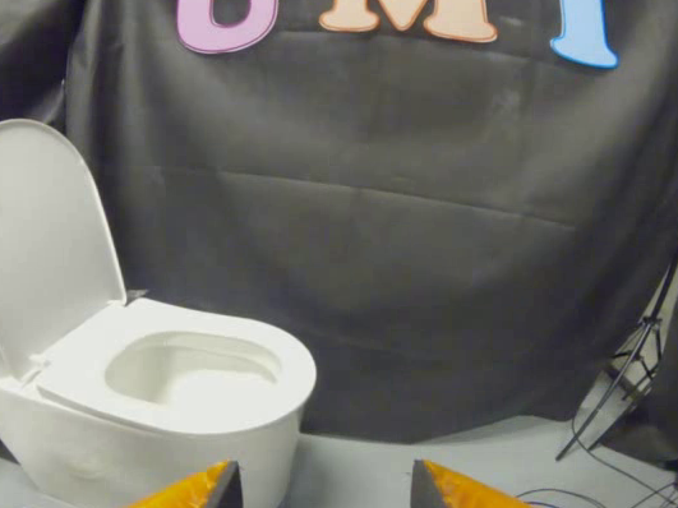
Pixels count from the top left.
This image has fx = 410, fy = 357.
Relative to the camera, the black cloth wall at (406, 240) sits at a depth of 74.2 centimeters.
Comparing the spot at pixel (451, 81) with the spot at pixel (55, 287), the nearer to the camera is the spot at pixel (55, 287).
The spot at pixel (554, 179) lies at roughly 67.7 centimeters from the camera.
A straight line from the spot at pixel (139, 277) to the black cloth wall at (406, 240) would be 57.2 centimeters long.
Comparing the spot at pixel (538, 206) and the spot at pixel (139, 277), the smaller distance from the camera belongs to the spot at pixel (538, 206).
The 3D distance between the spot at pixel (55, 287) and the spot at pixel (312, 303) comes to 48.0 centimeters.
